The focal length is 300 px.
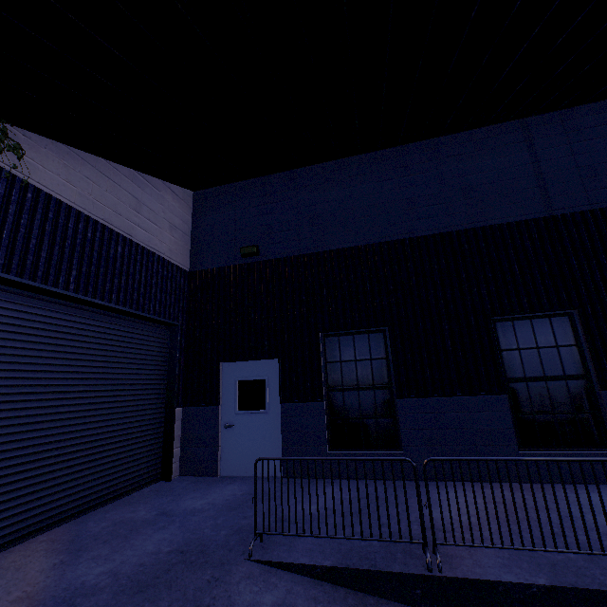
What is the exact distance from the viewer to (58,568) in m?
3.45

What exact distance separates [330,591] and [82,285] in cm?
559

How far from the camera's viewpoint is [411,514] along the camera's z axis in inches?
171

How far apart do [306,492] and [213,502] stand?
1622mm

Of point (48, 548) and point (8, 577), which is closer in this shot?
point (8, 577)

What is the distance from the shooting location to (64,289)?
16.0ft

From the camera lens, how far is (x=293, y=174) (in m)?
8.17

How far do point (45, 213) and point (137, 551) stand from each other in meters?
4.97

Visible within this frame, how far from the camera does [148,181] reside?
23.3ft

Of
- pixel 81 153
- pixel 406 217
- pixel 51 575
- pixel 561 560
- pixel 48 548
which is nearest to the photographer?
pixel 561 560

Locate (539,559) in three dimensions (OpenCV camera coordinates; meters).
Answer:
(2.45, 2.66, 3.15)

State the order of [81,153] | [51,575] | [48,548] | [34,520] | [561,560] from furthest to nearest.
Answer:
[81,153]
[34,520]
[48,548]
[51,575]
[561,560]

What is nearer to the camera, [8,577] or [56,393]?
[8,577]

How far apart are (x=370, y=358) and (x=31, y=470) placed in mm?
5950

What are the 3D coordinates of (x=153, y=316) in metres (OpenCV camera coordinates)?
(-3.29, 0.28, 6.64)

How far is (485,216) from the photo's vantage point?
6633mm

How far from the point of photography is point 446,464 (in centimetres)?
572

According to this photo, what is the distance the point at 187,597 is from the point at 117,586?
822mm

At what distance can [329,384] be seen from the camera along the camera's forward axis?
6.75 metres

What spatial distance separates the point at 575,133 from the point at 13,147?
10.4 meters

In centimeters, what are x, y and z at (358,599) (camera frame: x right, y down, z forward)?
(55, 292, 299)

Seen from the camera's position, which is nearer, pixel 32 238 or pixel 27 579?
pixel 27 579

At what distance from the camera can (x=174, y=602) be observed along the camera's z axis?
2.79 m
